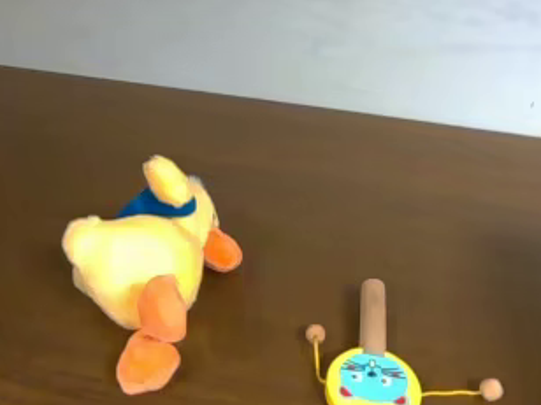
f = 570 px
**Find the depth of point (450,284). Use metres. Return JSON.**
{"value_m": 0.384}

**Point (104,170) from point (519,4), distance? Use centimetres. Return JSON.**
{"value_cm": 40.3}

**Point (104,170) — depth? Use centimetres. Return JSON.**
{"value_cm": 48.3}

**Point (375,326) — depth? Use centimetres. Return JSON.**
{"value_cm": 32.5}

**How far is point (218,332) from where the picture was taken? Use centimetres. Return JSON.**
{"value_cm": 33.2}

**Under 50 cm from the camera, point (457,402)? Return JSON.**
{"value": true}

